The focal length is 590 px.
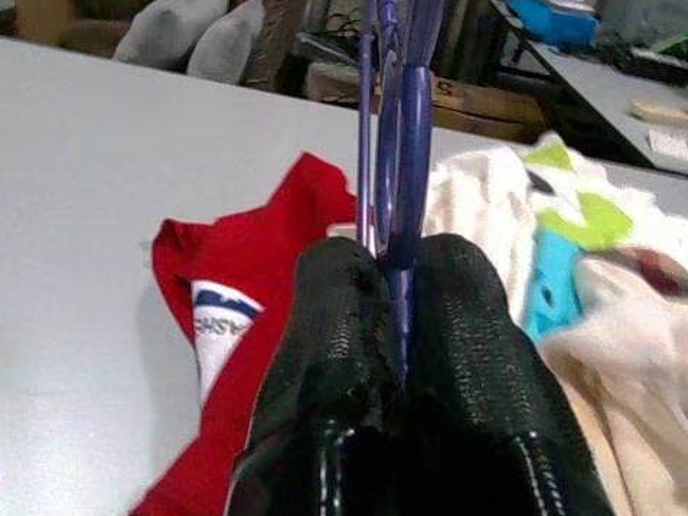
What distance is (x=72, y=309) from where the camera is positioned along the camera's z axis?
0.325 meters

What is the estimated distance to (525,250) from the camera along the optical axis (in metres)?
0.329

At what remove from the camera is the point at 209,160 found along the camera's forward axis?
20.21 inches

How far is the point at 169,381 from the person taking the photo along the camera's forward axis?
29.4 centimetres

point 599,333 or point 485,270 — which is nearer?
point 485,270

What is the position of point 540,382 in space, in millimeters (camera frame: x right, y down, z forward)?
(21, 14, 66)

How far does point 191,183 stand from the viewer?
472 millimetres

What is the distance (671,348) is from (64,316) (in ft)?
0.957

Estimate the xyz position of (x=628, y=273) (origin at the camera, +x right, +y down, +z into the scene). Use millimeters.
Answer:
(147, 8, 307)

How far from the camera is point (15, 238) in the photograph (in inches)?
14.52

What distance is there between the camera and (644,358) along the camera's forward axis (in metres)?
0.242

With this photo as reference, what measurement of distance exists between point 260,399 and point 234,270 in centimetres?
25.4

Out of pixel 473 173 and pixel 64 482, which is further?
pixel 473 173

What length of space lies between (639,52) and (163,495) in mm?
1339

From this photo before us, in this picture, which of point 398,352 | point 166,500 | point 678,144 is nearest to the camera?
point 398,352

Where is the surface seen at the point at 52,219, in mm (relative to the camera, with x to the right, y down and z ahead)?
(-194, -26, 393)

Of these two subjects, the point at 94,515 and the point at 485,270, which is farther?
the point at 94,515

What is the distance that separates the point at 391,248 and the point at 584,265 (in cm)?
26.2

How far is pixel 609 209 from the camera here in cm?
44.4

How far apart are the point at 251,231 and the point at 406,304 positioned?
0.266 metres

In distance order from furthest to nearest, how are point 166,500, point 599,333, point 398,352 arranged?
point 599,333
point 166,500
point 398,352

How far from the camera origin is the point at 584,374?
26.5cm

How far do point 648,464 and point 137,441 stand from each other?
0.696 ft
